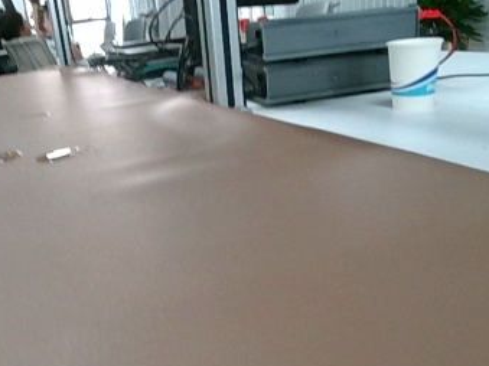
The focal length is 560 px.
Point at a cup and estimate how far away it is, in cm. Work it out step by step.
Location: (411, 55)
Endpoints: (414, 38), (414, 110)
Size in the image = 110 − 38 = 72 px
Physical size ≈ 8.9 cm
Depth = focal length × physical size ÷ size in the image = 560 × 8.9 ÷ 72 = 69.2 cm
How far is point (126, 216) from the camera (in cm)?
41.8
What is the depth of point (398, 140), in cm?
58.9
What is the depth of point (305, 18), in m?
0.811
